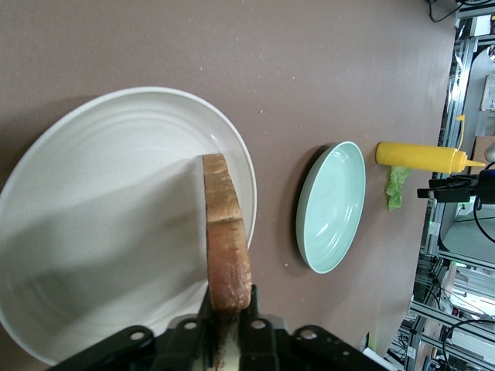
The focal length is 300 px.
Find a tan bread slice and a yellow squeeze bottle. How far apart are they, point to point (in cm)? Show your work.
Tan bread slice: pixel (229, 270), depth ≈ 12.3 cm
Yellow squeeze bottle: pixel (447, 160), depth ≈ 53.4 cm
Difference in the image plane ≈ 37.3 cm
Depth difference = 53.4 - 12.3 = 41.1 cm
Distance = sqrt(difference in the image plane^2 + depth difference^2) = sqrt(37.3^2 + 41.1^2) = 55.5 cm
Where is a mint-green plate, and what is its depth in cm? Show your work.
Location: (332, 193)
Opposite edges: (314, 270), (346, 142)
Apparent span = sqrt((346 - 314)^2 + (270 - 142)^2) = 132 px
Actual span ≈ 19.4 cm
Distance = focal length * actual span / apparent span = 300 * 19.4 / 132 = 44.1 cm
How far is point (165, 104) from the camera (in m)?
0.215
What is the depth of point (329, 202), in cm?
46.6
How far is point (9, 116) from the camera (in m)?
0.161
